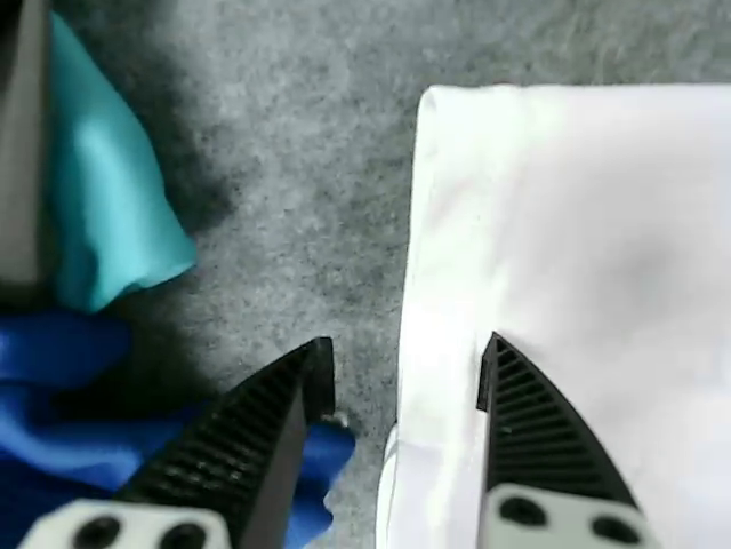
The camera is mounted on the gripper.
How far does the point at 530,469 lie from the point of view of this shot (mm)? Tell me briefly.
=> Maybe 84 millimeters.
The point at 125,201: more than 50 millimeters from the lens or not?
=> yep
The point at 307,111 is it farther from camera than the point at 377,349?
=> nope
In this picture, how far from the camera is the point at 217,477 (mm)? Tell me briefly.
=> I'd estimate 85 millimeters.
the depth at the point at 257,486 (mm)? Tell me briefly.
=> 84 millimeters.
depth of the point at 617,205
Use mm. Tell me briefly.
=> About 117 millimeters from the camera.
